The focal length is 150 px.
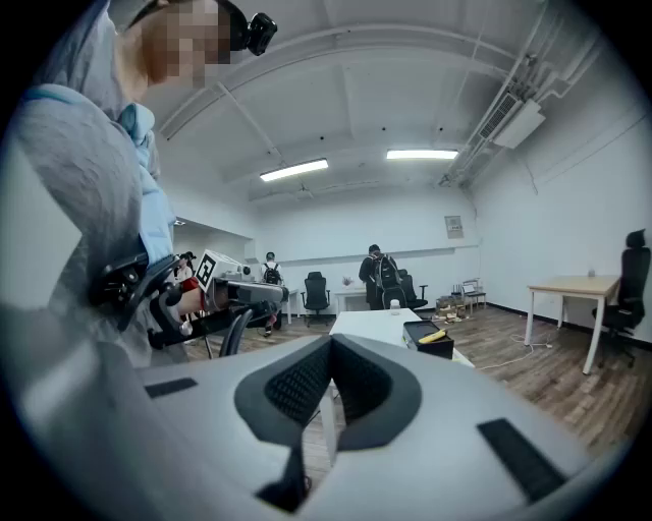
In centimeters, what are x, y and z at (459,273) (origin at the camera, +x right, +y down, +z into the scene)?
(292.4, 33.4, 285.2)

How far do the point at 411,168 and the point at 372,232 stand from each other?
1.67 meters

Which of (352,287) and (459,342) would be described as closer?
(459,342)

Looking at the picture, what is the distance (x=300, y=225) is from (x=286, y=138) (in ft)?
6.42

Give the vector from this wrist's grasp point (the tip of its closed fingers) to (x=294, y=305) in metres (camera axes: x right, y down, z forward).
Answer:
(-0.840, 1.099, 3.485)

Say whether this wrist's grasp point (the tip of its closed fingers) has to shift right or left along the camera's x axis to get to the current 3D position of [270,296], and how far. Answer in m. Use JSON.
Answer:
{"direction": "left", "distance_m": 0.083}

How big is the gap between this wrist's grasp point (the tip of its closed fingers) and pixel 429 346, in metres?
0.54

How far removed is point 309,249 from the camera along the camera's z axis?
3.64 meters

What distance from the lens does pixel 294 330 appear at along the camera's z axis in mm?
2795

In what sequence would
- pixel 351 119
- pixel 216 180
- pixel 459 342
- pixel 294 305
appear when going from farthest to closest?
pixel 294 305
pixel 216 180
pixel 351 119
pixel 459 342

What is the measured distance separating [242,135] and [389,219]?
3263 millimetres

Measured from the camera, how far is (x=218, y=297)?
225mm

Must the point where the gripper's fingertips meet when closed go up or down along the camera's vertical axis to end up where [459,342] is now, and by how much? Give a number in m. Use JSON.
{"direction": "down", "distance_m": 1.099}

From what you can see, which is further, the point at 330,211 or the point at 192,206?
the point at 330,211

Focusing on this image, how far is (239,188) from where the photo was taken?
3.24 metres

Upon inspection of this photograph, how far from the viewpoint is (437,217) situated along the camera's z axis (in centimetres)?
300.4

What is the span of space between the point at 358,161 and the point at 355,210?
42.06 inches

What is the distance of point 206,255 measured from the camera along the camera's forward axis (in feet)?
0.81

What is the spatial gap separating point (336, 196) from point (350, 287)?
212.8cm

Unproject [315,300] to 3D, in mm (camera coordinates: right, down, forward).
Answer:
(-323, 943, 3343)

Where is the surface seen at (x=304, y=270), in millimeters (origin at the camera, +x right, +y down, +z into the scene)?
(-626, 286, 3695)

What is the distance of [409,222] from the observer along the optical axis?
10.333 feet

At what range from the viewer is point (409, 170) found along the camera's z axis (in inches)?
111.88

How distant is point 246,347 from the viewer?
208.1 centimetres

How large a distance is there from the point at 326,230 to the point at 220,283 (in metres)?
3.39

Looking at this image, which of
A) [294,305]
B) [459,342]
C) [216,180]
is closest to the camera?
[459,342]

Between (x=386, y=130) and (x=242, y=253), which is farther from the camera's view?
(x=242, y=253)
